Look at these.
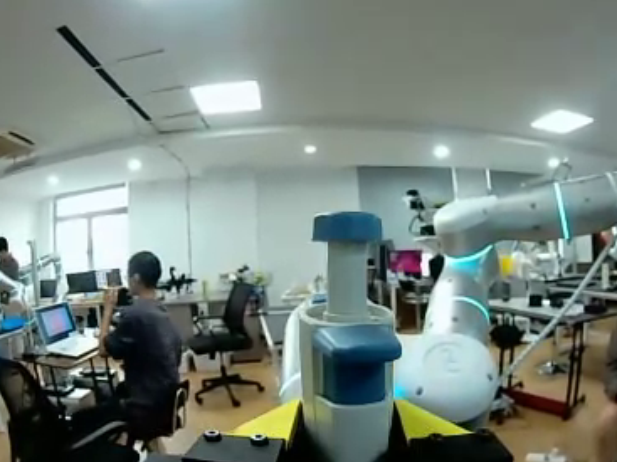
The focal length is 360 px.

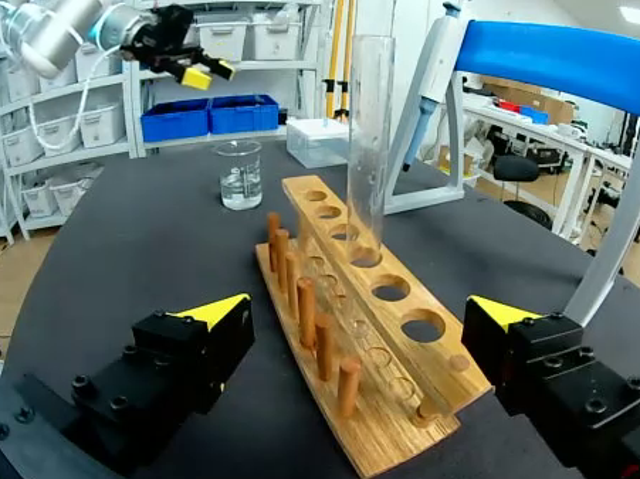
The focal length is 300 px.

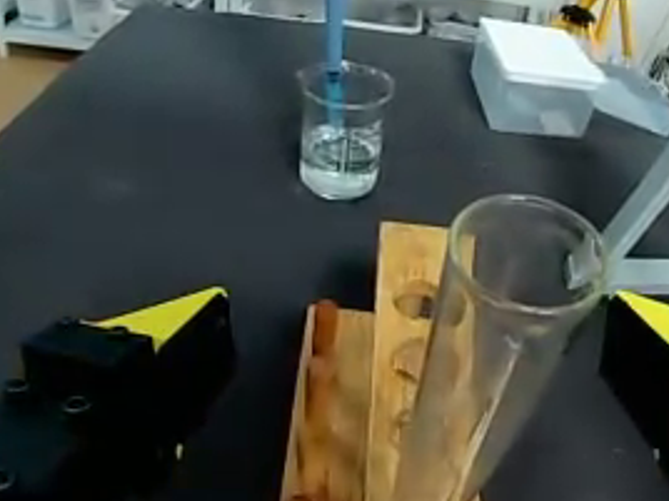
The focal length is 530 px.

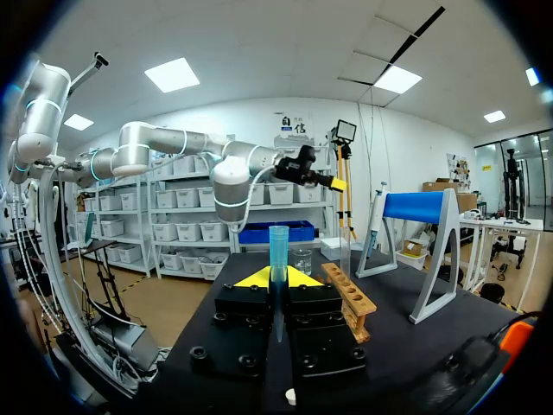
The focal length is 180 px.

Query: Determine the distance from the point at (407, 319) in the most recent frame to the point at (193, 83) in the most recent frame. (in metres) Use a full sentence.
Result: From the point at (407, 319) in the most recent frame to the point at (193, 83) in the most recent frame it is 2.83 metres.
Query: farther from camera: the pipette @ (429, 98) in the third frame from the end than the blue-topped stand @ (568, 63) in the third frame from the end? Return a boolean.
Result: True
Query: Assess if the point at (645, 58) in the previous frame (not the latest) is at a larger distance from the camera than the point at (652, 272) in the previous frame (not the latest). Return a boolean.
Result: True
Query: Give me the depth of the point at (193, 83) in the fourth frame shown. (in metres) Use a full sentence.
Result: The camera's distance to the point at (193, 83) in the fourth frame shown comes out to 1.86 metres.
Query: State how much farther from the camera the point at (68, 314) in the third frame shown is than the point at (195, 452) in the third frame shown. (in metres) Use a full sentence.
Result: Along the optical axis, the point at (68, 314) in the third frame shown lies beyond the point at (195, 452) in the third frame shown by 0.05 metres.
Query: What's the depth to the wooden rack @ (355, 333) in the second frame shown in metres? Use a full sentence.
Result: Judging by eye, the wooden rack @ (355, 333) in the second frame shown is 0.22 metres from the camera.
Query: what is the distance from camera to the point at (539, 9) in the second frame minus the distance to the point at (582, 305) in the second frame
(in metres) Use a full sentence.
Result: Behind the point at (582, 305) in the second frame, at a greater camera distance, sits the point at (539, 9) in the second frame, by 2.19 metres.
